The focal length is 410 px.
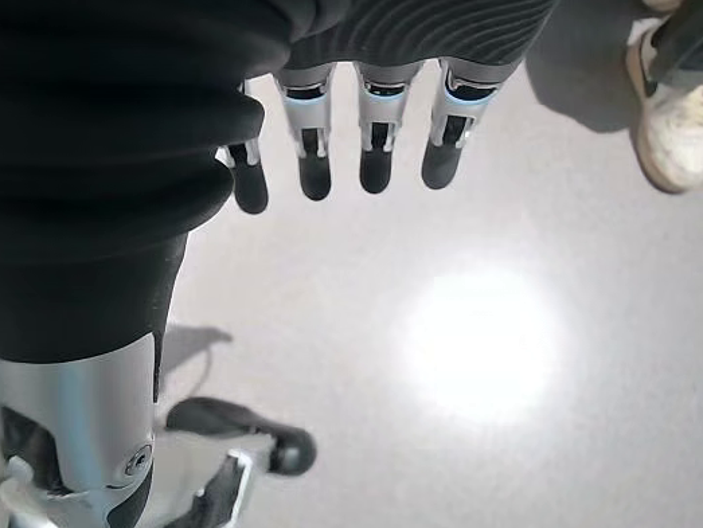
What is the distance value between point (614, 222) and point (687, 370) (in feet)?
0.741

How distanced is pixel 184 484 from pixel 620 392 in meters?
0.557

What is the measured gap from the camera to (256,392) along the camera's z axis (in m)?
0.576

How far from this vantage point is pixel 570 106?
668 mm

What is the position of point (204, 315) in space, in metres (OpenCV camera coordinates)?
(-0.214, 0.077, 0.601)

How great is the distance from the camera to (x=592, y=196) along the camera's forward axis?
2.082ft

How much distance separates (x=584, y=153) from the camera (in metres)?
0.650

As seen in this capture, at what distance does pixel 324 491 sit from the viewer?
1.802 ft

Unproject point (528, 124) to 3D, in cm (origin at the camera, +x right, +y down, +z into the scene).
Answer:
(28.6, -22.3, 66.2)

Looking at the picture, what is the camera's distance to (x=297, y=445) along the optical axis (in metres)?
0.547

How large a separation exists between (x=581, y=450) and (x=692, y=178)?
0.436m

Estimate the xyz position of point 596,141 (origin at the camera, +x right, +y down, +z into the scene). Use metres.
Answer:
(0.388, -0.193, 0.655)

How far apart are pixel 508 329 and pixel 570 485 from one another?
0.211 meters

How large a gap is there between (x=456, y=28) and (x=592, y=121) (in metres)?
0.714

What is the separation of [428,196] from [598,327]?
30.5 cm

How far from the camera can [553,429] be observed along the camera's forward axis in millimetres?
561

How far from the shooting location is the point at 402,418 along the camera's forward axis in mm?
566

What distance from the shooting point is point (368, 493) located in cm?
54.8
